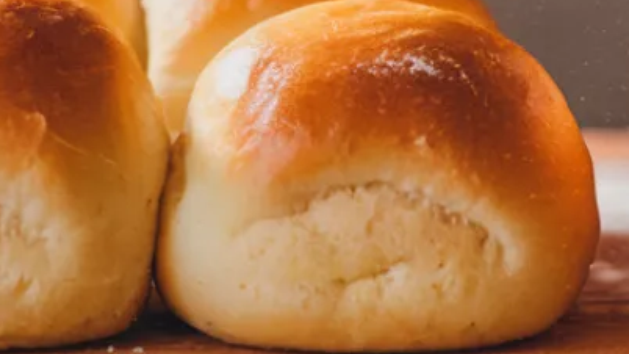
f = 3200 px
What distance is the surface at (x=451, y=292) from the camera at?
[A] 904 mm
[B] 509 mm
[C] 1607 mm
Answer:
B
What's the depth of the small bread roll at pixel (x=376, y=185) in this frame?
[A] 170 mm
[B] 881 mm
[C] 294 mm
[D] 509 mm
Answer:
D
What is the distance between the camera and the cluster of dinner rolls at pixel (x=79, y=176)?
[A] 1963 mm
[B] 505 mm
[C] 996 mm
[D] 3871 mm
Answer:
B
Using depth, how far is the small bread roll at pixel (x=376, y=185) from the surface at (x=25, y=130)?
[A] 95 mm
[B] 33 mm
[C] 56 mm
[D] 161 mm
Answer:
C
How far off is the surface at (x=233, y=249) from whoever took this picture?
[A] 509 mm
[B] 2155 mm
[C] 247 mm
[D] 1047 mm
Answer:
A
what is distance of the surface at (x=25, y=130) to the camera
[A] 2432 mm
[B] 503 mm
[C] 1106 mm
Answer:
B
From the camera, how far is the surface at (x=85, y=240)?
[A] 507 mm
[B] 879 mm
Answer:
A
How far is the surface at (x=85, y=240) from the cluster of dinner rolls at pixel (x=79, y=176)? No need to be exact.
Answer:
11 mm
